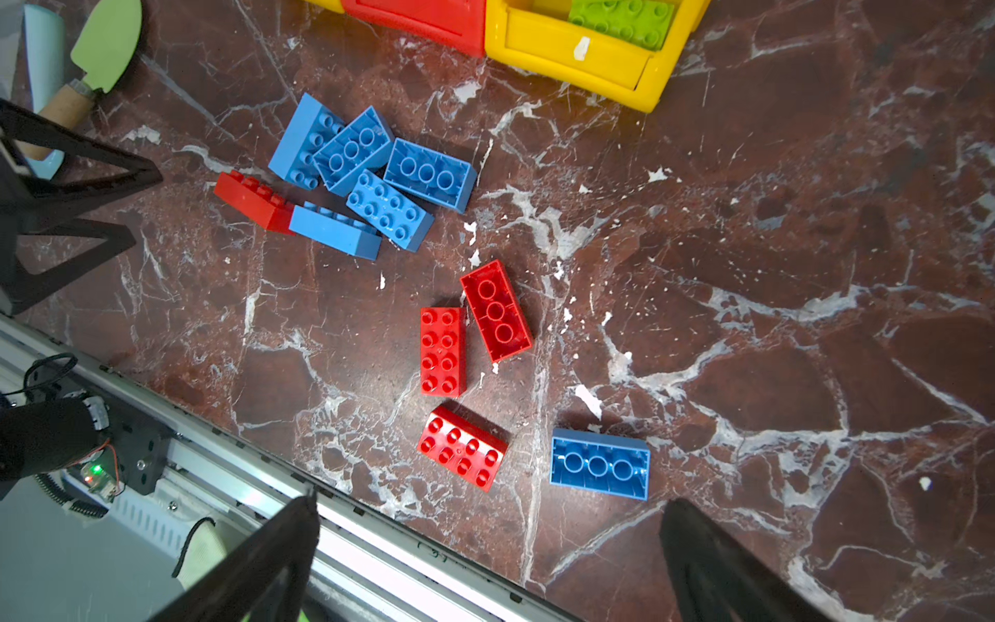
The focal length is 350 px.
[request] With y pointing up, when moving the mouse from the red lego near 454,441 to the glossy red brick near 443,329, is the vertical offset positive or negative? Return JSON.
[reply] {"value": "positive"}
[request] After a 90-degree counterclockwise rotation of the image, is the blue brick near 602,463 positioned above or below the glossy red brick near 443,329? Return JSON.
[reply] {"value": "above"}
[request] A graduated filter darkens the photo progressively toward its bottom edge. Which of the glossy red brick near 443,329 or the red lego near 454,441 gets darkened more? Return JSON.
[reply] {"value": "the red lego"}
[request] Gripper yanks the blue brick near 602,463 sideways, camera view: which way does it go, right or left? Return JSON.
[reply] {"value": "left"}
